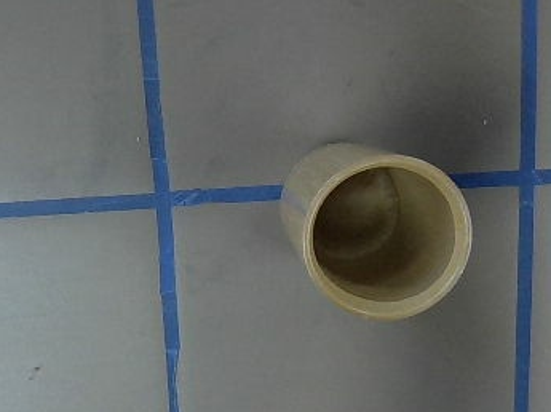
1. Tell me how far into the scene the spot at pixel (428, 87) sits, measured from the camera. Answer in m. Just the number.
0.485
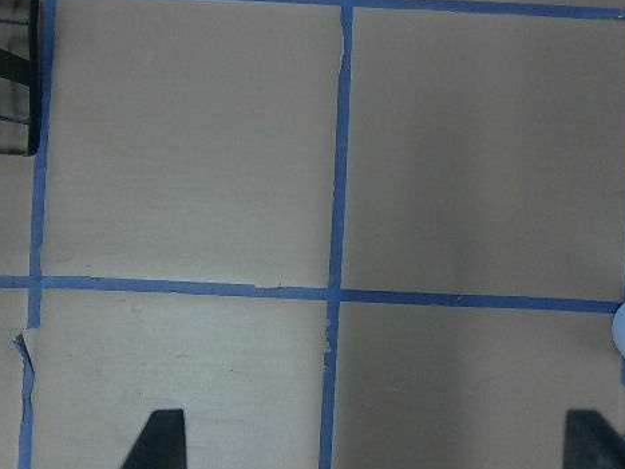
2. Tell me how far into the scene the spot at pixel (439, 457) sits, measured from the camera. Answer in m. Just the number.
0.514
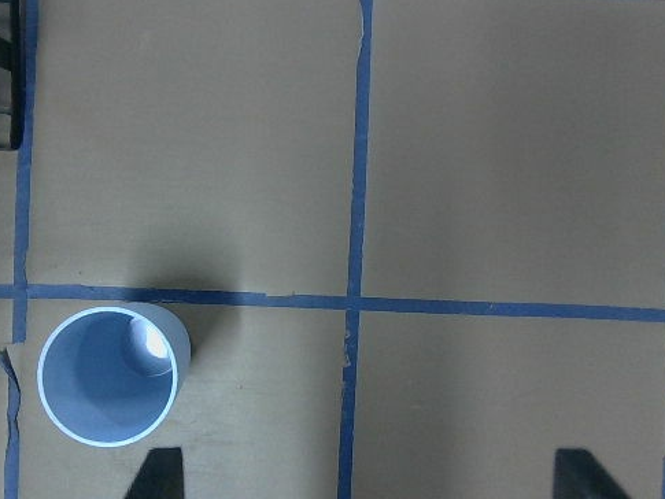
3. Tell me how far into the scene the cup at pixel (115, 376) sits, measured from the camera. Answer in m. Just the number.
0.444
